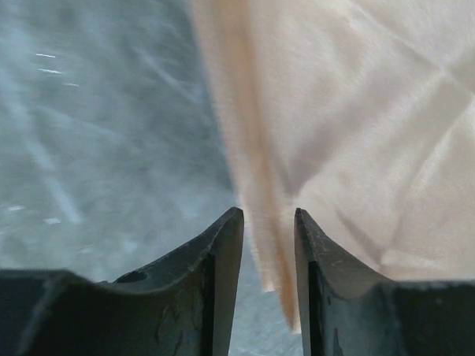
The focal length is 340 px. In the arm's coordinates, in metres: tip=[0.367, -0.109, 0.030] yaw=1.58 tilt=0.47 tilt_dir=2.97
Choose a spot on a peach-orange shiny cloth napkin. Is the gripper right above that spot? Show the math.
Peach-orange shiny cloth napkin: pixel (415, 97)
Where the gripper would land: (265, 197)
Gap right in the image ≈ 0.065 m
Gap up in the image ≈ 0.047 m
Image right, in the arm's axes = (cos(yaw), sin(yaw)) = (cos(1.58), sin(1.58)) = (-0.009, 1.000)
Image up, in the arm's axes = (-sin(yaw), cos(yaw)) = (-1.000, -0.009)
Move = gap right × image right + gap up × image up = 0.065 × (-0.009, 1.000) + 0.047 × (-1.000, -0.009) = (-0.048, 0.065) m
New position = tip + move = (0.367, -0.109) + (-0.048, 0.065) = (0.319, -0.044) m
Distance to move = √((-0.048)² + 0.065²) = 0.081 m
Lined up (within 0.02 m)? 0.081 ≥ 0.02, so no
